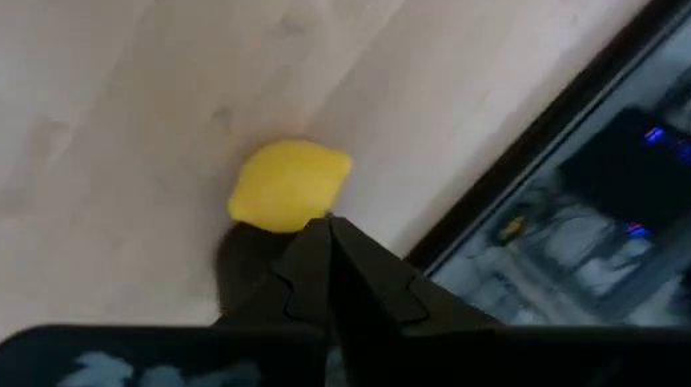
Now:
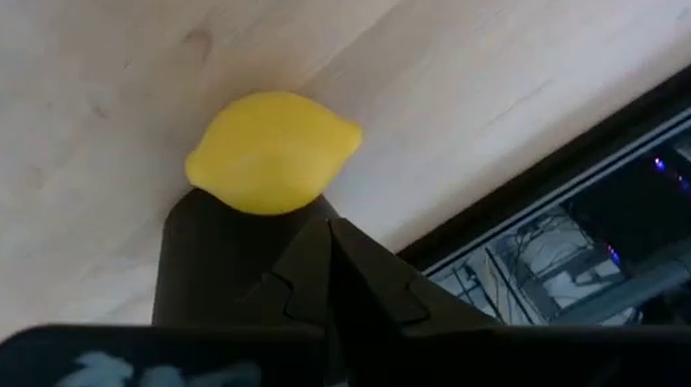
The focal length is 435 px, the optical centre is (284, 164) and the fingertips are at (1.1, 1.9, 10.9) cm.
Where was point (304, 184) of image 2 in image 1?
[314, 203]
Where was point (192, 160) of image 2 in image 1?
[231, 202]
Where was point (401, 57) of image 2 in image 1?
[368, 98]
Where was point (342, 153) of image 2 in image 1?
[339, 175]
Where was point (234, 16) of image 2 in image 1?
[244, 94]
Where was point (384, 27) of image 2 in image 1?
[350, 80]
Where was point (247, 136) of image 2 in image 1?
[272, 174]
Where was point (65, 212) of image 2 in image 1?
[142, 260]
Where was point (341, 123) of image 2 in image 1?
[333, 153]
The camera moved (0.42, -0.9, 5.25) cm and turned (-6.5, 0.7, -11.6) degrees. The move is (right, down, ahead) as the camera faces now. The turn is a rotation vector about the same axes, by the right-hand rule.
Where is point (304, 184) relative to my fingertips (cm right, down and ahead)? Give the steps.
Same point in image 1: (314, 203)
Lens distortion: small
Without the rotation = (314, 203) rotated by (6.5, -0.7, 11.6) degrees = (305, 159)
Parallax in y = 159 − 184 = -25 px
Pixels from centre = 159 − 164 = -5 px
Depth = (focal length × move down − pixels from centre × move ahead) ÷ parallax = (435 × (-0.9) − (-5) × 5.25) ÷ (-25) = (-391.5 − (-26.25)) ÷ (-25) = -365.25 ÷ (-25) = 14.6 cm
Right of the camera = (x − centre x) × depth ÷ focal length = (304 − 284) × 14.6 ÷ 435 = 0.7 cm
Down from the camera = (y − centre y) × depth ÷ focal length = (184 − 164) × 14.6 ÷ 435 = 0.7 cm
Offset = (right, down, depth) − fingertips = (0.7, 0.7, 14.6) − (1.1, 1.9, 10.9) = (-0.4, -1.2, 3.7) cm
Is that point where the fingertips would close? no
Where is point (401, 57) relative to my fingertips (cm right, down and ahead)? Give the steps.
Same point in image 1: (368, 98)
Lens distortion: small
Without the rotation = (368, 98) rotated by (6.5, -0.7, 11.6) degrees = (381, 65)
Parallax in x = 381 − 401 = -20 px
Pixels from centre = 381 − 284 = 97 px
Depth = (focal length × move right − pixels from centre × move ahead) ÷ parallax = (435 × 0.42 − 97 × 5.25) ÷ (-20) = (182.7 − 509.25) ÷ (-20) = -326.55 ÷ (-20) = 16.3 cm
Right of the camera = (x − centre x) × depth ÷ focal length = (401 − 284) × 16.3 ÷ 435 = 4.4 cm
Down from the camera = (y − centre y) × depth ÷ focal length = (57 − 164) × 16.3 ÷ 435 = -4.0 cm
Offset = (right, down, depth) − fingertips = (4.4, -4.0, 16.3) − (1.1, 1.9, 10.9) = (3.3, -5.9, 5.4) cm
Is that point where the fingertips would close? no
